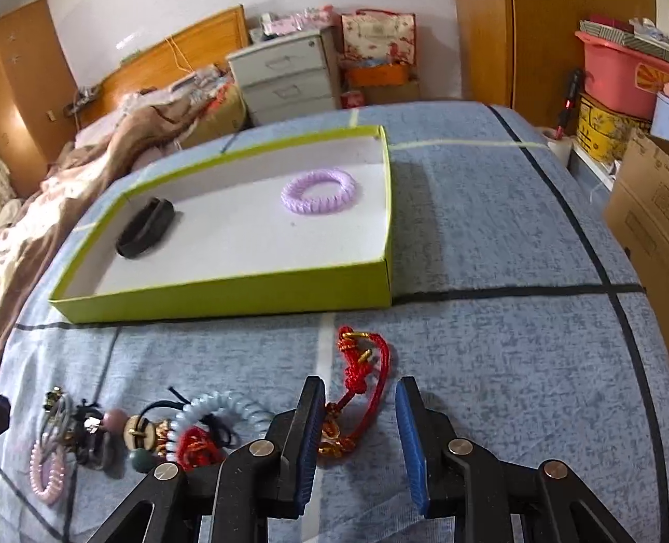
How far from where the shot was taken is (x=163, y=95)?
1297mm

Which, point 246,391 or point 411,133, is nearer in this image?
point 246,391

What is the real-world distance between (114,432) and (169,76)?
198.6 centimetres

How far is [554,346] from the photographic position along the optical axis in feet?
0.382

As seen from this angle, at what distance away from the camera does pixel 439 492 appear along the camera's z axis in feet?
0.192

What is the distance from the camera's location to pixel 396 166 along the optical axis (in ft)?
0.790

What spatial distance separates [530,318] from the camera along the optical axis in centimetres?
12.9

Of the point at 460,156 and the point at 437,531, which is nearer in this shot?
the point at 437,531

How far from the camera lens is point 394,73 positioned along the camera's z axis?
128.3 cm

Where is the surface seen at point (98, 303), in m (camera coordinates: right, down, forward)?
(-0.162, 0.016, 0.174)

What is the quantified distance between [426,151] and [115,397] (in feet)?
0.954

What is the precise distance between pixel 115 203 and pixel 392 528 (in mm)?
360

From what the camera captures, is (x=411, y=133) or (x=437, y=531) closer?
(x=437, y=531)

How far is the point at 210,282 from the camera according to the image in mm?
146

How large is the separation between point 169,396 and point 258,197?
0.540ft

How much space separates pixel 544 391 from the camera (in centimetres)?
10.5

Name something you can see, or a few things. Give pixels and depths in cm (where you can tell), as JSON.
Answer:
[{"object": "pale blue coil", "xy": [219, 408], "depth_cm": 12.5}, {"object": "lime-green box", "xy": [230, 297], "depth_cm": 15.4}, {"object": "black band", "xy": [144, 227]}, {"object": "red cord bracelet", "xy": [358, 361]}, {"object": "purple coil tie", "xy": [308, 205]}]

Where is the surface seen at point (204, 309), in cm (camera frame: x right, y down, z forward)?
(-7.2, 1.9, 16.4)
